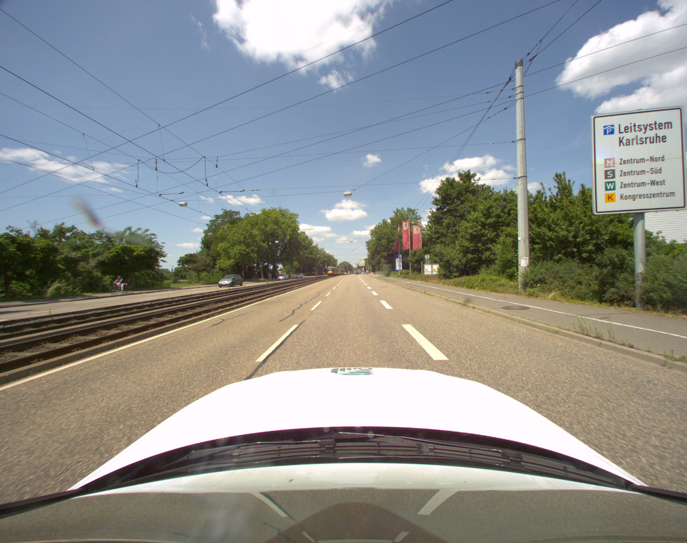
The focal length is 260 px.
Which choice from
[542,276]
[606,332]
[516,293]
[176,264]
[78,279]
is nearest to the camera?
[606,332]

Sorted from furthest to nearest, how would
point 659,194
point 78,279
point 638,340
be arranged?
point 78,279 > point 659,194 > point 638,340

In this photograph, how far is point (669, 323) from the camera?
5.85m

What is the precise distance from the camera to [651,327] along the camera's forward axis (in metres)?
5.63

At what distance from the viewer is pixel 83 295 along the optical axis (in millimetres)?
22946

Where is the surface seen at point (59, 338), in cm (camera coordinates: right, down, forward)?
(-736, 172, 655)

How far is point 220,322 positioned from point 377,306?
5.96 metres

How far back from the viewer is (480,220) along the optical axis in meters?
23.9

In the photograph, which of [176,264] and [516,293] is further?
[176,264]

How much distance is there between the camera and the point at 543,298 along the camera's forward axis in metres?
10.7

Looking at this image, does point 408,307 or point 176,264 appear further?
point 176,264

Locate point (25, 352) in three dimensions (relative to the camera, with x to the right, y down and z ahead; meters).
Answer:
(-6.94, 1.74, 5.53)

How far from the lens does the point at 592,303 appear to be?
8670mm

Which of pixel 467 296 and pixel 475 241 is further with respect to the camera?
pixel 475 241

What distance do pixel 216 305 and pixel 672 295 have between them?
1681 cm

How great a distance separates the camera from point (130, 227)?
43.4 metres

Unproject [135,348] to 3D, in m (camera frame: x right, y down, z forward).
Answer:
(-4.40, 1.59, 5.30)

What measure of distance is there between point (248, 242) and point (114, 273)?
76.7ft

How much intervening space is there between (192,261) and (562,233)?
1739 inches

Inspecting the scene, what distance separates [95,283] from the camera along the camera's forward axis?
2517 centimetres

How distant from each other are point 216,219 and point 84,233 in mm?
30687

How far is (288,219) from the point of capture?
69.6 m

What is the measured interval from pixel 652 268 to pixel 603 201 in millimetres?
2234
